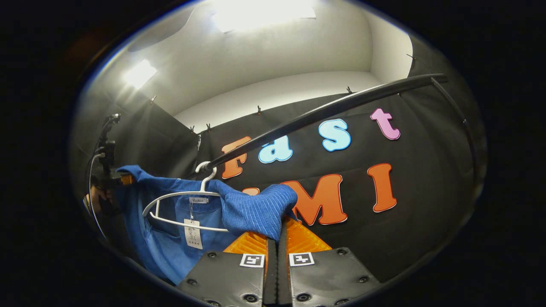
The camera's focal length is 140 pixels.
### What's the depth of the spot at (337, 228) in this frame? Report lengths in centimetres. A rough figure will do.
58 centimetres

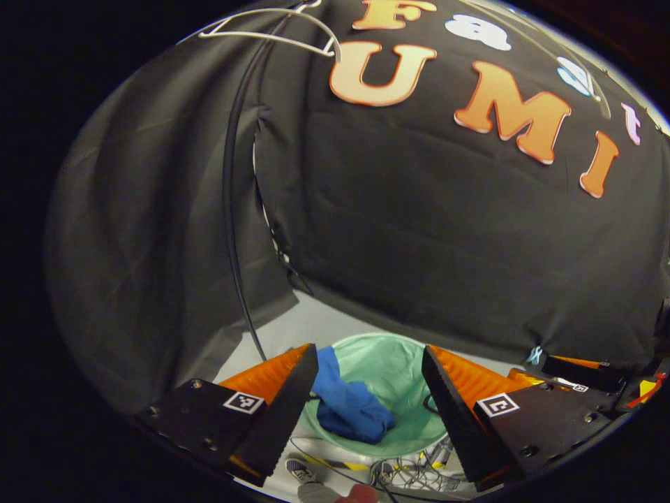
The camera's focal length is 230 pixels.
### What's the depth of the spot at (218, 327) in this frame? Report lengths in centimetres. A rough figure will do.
77 centimetres

